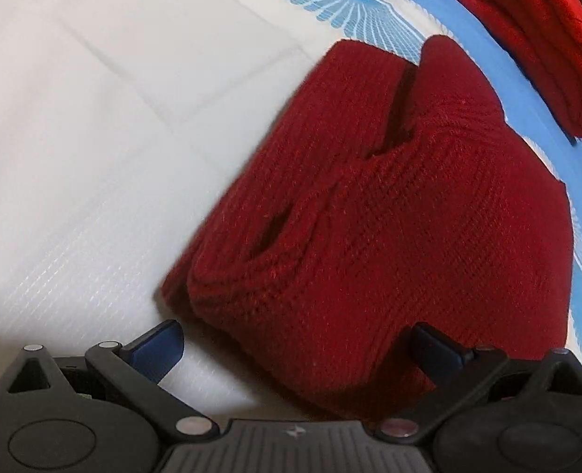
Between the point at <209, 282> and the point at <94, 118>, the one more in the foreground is the point at <209, 282>.
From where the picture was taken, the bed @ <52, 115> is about 0.15 m away.
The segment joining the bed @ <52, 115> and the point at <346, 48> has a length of 0.21 m.
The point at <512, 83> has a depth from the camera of 0.54 m.
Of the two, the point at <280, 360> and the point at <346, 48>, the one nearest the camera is the point at <280, 360>.
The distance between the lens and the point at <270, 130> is 0.22 m.
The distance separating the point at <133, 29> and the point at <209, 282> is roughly 0.19 m.
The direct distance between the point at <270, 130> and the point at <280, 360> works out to 0.14 m.
